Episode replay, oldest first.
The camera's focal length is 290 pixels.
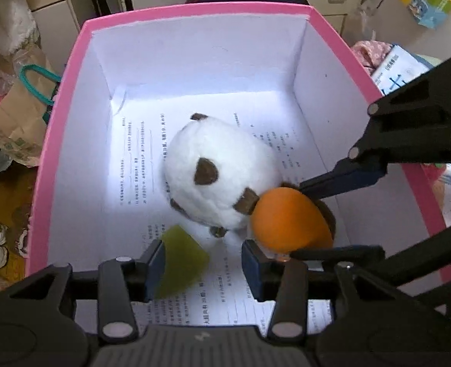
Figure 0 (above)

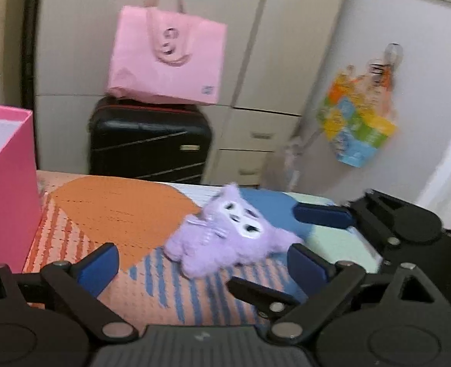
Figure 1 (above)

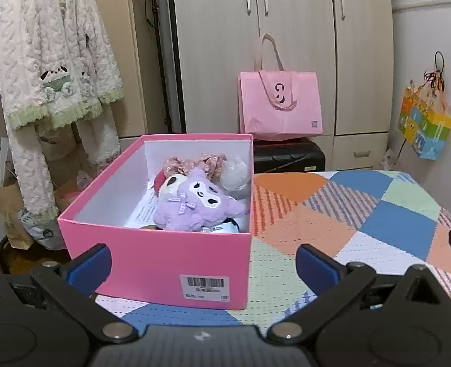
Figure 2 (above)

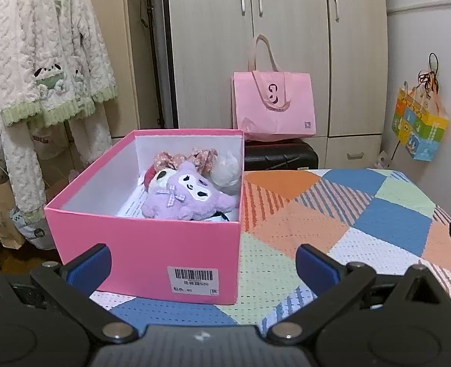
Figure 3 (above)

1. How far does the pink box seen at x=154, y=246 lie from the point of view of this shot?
25.6 centimetres.
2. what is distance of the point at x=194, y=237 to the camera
24.8 centimetres.
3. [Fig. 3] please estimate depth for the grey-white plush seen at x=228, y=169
45.6 centimetres.
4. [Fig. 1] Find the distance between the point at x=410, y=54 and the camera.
69.3 centimetres.
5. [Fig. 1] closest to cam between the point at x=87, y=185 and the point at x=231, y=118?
The point at x=87, y=185.
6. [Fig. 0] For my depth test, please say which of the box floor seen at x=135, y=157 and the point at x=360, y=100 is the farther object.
The box floor seen at x=135, y=157.
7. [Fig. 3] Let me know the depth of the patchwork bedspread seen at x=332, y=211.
45.2 centimetres.
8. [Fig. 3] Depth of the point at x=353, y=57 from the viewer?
113.6 centimetres.
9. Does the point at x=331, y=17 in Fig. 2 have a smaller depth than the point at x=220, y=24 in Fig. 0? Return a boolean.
False
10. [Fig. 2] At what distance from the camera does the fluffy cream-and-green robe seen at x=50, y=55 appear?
71.0 centimetres.
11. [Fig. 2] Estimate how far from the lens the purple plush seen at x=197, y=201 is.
36.0 centimetres.
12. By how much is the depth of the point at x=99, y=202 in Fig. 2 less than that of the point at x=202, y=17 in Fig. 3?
63.3 centimetres.
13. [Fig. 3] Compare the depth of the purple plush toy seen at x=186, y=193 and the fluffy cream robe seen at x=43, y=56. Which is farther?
The fluffy cream robe.
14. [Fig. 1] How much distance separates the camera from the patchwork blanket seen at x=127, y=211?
27.5 centimetres.
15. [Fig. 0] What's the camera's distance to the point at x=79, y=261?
15.2 centimetres.
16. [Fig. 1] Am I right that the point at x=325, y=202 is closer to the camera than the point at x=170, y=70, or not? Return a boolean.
True
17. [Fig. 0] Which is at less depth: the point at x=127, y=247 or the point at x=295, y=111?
The point at x=127, y=247.
